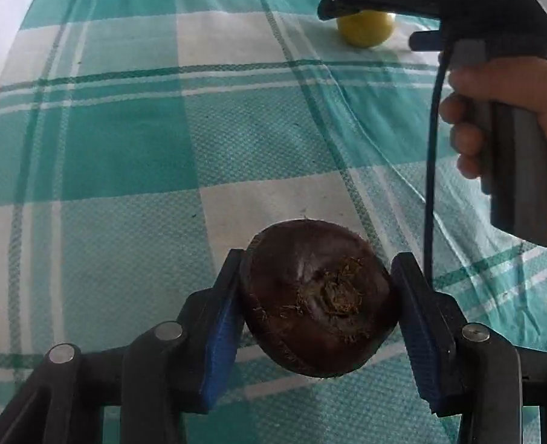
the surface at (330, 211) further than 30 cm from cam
No.
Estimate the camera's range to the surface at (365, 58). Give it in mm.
The depth of the surface at (365, 58) is 269 mm.
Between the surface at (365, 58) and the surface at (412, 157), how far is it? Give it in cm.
The surface at (412, 157) and the surface at (365, 58) are 10.2 cm apart.
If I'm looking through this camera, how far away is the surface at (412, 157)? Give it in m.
From the viewpoint of this photo, the surface at (412, 157) is 0.222 m away.
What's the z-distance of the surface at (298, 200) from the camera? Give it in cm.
Along the camera's viewing axis, the surface at (298, 200) is 19.2 cm out.
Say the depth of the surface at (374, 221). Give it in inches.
Looking through the camera, the surface at (374, 221) is about 7.6 in away.
